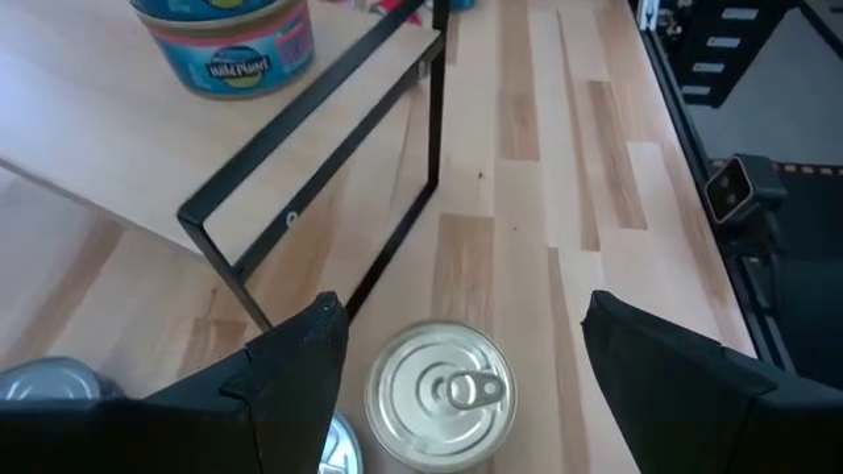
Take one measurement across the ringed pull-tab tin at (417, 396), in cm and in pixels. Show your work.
Real span ≈ 8.8 cm
Endpoints: (364, 396), (516, 396)
Span in the image = 516 − 364 = 152 px
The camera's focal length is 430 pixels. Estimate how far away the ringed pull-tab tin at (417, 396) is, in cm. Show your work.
Distance = focal length × real span ÷ span in the image = 430 × 8.8 ÷ 152 = 24.9 cm
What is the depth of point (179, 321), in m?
0.315
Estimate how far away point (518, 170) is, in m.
0.403
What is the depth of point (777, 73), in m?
1.939
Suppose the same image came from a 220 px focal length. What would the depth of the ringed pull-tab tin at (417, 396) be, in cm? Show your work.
Distance = focal length × real span ÷ span in the image = 220 × 8.8 ÷ 152 = 12.7 cm
